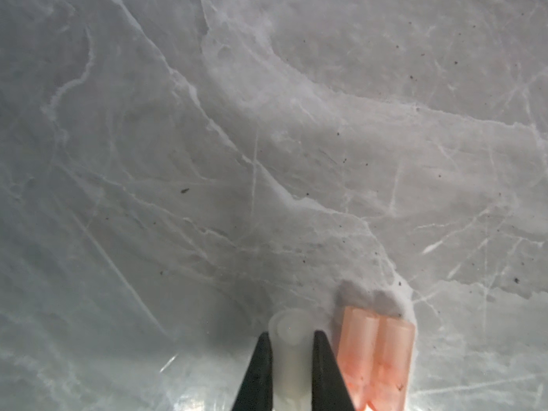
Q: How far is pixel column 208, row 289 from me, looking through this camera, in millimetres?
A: ~121 millimetres
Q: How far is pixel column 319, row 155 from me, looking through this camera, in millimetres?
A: ~124 millimetres
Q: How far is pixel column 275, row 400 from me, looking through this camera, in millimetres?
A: ~67 millimetres
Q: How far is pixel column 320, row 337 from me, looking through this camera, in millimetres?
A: ~89 millimetres
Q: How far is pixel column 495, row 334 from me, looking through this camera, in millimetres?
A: ~121 millimetres
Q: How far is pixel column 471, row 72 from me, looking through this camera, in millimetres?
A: ~126 millimetres
